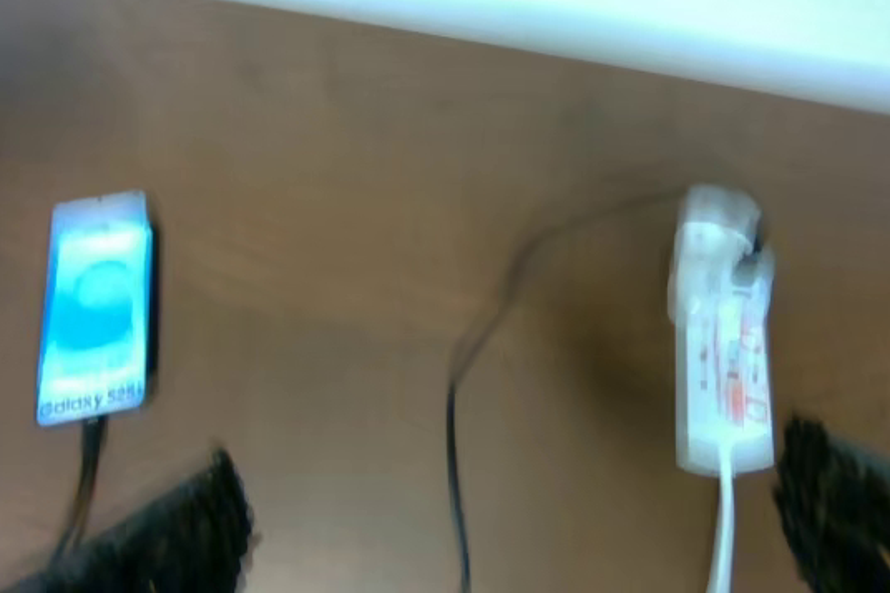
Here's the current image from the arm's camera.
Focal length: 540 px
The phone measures 3.0 inches across.
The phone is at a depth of 15.5 inches.
